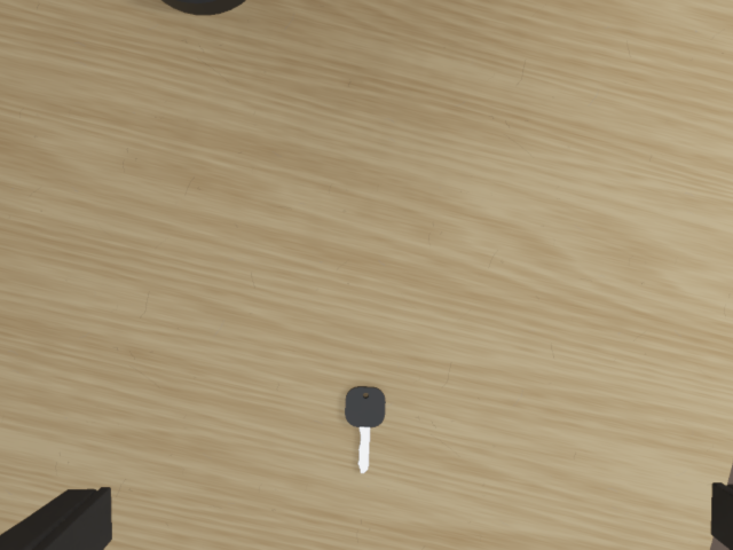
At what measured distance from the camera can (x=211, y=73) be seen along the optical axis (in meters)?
0.348

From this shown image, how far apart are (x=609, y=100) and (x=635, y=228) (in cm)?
8.9

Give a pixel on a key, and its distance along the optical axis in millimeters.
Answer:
(364,415), 356 millimeters

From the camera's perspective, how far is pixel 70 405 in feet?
1.159

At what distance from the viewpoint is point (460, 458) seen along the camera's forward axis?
0.362 meters

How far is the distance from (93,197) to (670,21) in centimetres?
40.8

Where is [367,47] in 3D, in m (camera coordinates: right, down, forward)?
(0.000, -0.153, 0.350)

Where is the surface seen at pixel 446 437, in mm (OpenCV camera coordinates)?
(55, 112, 361)

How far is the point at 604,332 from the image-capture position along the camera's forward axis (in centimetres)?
36.2

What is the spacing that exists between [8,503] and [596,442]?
0.408 m

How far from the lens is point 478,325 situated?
1.179 feet

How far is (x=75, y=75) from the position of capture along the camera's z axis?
34.5 centimetres

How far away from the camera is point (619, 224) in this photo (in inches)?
14.15

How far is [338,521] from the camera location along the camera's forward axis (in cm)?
36.2

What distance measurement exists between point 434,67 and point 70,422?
1.135ft
